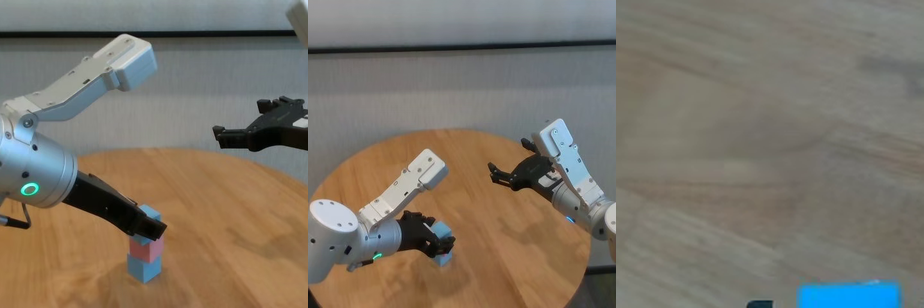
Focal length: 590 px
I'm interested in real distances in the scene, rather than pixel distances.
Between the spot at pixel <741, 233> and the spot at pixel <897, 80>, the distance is 0.114 metres.
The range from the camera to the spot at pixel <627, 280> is 0.288 metres.
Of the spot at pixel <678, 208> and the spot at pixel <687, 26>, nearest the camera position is the spot at pixel <678, 208>.
